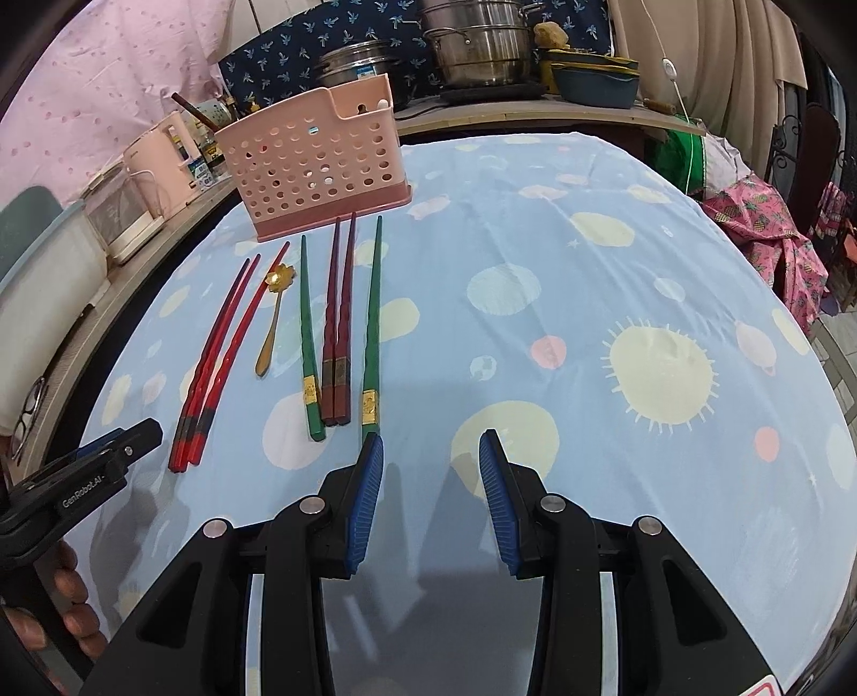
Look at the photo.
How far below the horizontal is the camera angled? 48 deg.
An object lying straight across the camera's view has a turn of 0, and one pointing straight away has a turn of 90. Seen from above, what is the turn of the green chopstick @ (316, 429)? 72 deg.
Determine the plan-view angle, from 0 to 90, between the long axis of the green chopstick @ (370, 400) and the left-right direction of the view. 85 deg.
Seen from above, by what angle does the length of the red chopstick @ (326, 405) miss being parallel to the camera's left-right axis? 80 deg.
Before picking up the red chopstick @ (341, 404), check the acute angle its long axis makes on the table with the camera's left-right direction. 82 deg.
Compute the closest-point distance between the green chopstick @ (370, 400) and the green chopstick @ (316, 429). 2.1 centimetres.
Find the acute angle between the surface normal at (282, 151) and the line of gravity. 88 deg.
